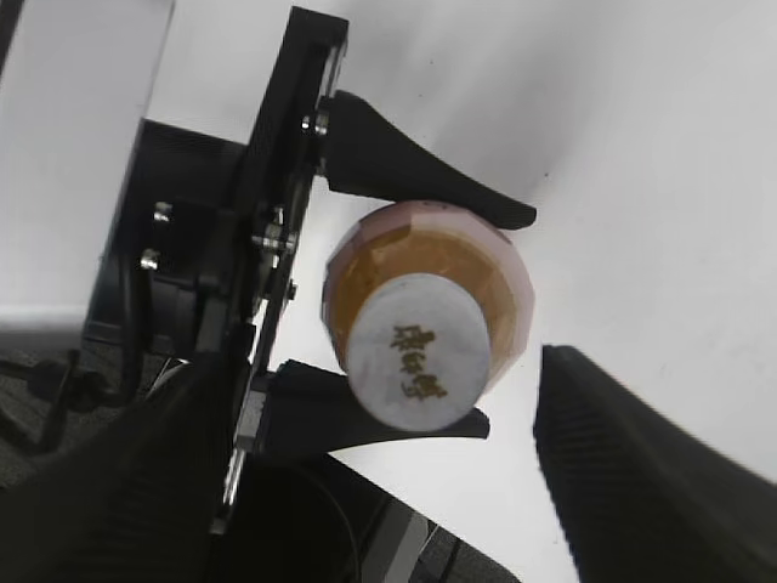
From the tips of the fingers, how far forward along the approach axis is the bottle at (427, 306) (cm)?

Around 0.5 cm

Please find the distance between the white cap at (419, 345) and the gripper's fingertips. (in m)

Around 0.013 m

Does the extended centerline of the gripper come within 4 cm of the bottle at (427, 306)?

Yes

